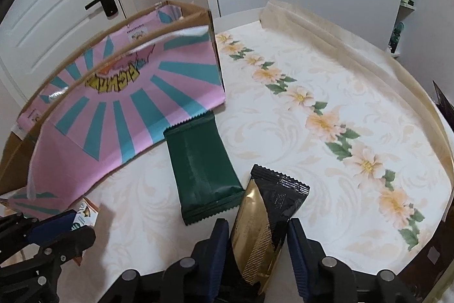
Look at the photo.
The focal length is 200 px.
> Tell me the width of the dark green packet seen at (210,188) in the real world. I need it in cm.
5 centimetres
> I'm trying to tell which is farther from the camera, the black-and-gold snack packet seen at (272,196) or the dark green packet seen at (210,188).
the dark green packet
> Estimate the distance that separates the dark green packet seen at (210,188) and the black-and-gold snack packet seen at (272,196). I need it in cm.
5 centimetres
